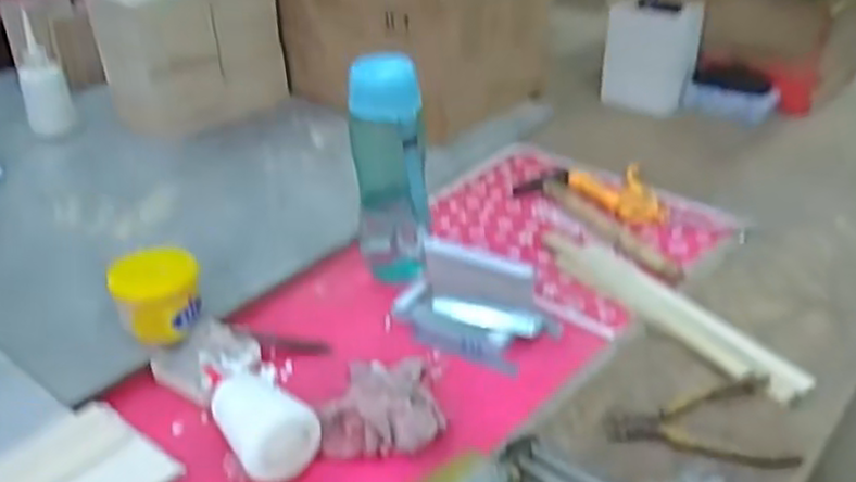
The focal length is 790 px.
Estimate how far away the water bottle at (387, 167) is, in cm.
79.2
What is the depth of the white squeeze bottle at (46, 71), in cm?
109.9
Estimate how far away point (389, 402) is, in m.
0.67
